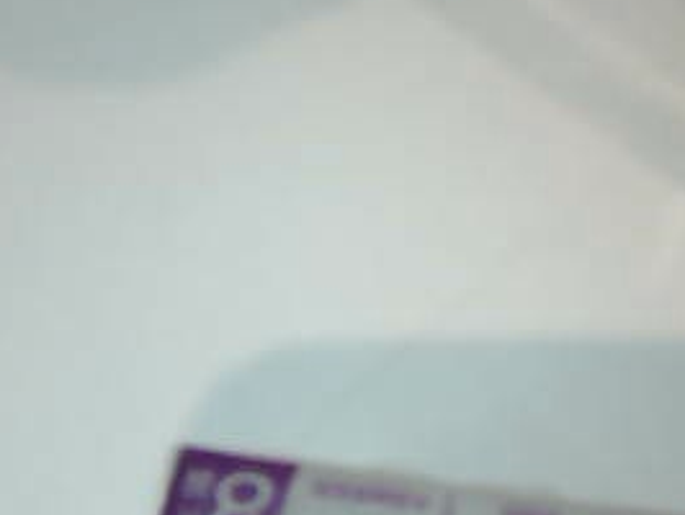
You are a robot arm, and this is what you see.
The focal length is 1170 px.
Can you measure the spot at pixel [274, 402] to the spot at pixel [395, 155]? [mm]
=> That's roughly 35 millimeters.
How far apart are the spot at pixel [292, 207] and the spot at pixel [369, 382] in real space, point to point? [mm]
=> roughly 26 millimeters
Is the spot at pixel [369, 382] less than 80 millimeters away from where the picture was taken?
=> No
